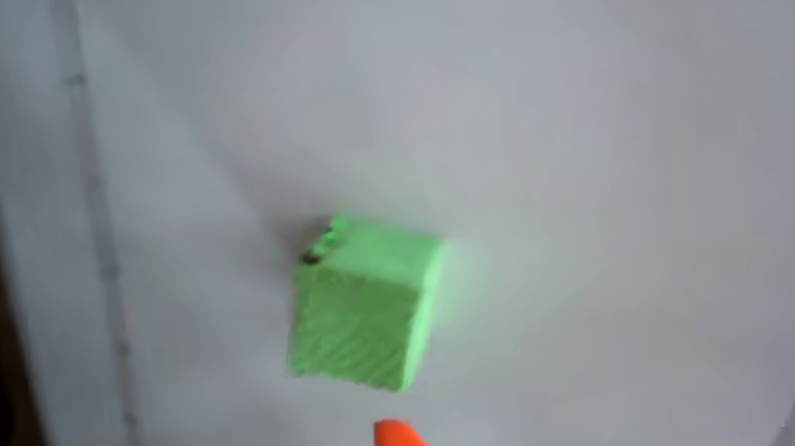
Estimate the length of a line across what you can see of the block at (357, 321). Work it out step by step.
Real span: about 4.1 cm
Opposite edges: (347, 381), (375, 223)
Span in the image = sqrt((375 - 347)^2 + (381 - 223)^2) = 160 px
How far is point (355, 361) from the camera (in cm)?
12.0
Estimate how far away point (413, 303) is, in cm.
11.2
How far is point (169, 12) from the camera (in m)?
0.141
